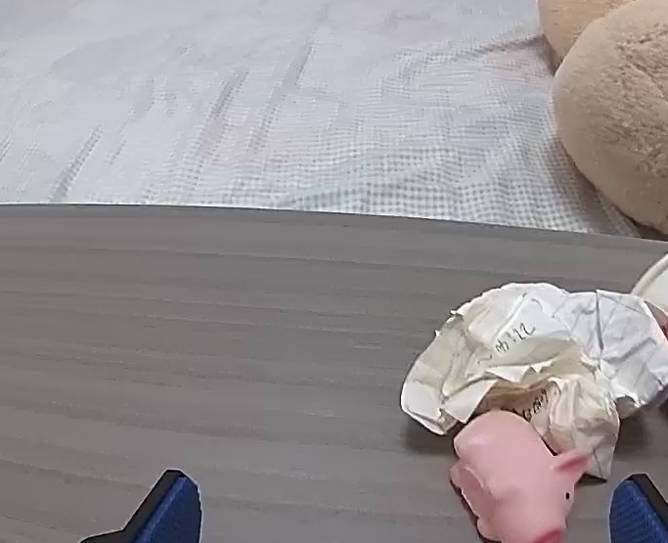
### Check the photo: how much farther is the large bed seen at (x=260, y=57) than the small pink pig toy seen at (x=514, y=487)? Tell me briefly.
Around 49.5 centimeters deeper.

### Now determine: the spot at (x=138, y=438) or the spot at (x=110, y=257), which is farther from the camera? Answer in a sentence.
The spot at (x=110, y=257) sits farther back.

### For this image, is the camera closer to the spot at (x=63, y=121) or not, when compared with the grey wooden table seen at (x=16, y=370)? Answer yes or no.
no

### Pick the nearer of the spot at (x=27, y=170) and the spot at (x=190, y=416). Answer in a sentence.
It's the spot at (x=190, y=416).

### Is the spot at (x=198, y=53) less than 100 centimeters out from the lens? Answer yes or no.
yes

### Estimate depth: the spot at (x=80, y=454). Answer in a sentence.
I'd say 20.0 centimeters.

### Tell me the distance between the grey wooden table seen at (x=16, y=370) and the spot at (x=190, y=416). Tell me briefly.
Around 8.5 centimeters.

